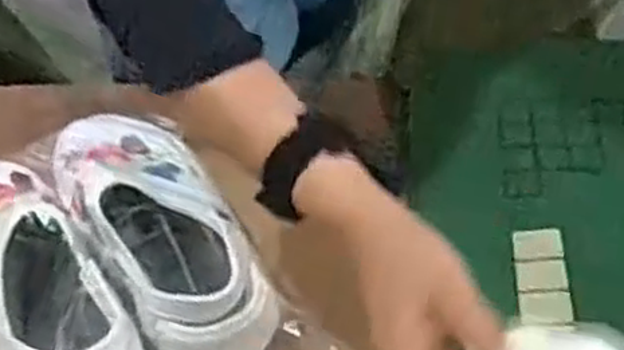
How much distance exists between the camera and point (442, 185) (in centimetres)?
86.9

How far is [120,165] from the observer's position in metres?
0.730

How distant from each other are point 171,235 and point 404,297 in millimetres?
249

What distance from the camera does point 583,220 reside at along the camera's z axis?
31.76 inches

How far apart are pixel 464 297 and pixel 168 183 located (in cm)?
30.2

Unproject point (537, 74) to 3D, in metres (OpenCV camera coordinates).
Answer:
(0.211, -0.094, 0.899)

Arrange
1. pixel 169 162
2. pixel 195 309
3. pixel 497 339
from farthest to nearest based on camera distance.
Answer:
1. pixel 169 162
2. pixel 195 309
3. pixel 497 339

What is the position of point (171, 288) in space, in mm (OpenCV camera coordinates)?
(-101, 82, 687)

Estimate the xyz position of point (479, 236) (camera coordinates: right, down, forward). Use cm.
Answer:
(14.4, 5.3, 81.9)

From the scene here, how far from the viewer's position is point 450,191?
86.1cm

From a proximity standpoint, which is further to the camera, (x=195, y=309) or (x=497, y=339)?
(x=195, y=309)

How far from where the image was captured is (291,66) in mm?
1047

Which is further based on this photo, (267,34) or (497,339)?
(267,34)

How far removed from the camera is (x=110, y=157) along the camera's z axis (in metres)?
0.739

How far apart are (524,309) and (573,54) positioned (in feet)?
0.917

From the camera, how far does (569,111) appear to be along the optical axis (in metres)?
0.871

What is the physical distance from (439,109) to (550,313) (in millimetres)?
262

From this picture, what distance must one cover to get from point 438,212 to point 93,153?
30.6cm

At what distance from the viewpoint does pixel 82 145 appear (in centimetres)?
75.7

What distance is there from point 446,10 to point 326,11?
0.874 ft

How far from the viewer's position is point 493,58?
36.73 inches

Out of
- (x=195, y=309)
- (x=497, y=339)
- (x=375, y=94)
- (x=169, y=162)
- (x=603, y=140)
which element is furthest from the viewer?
(x=375, y=94)

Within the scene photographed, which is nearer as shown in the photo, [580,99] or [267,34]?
[580,99]
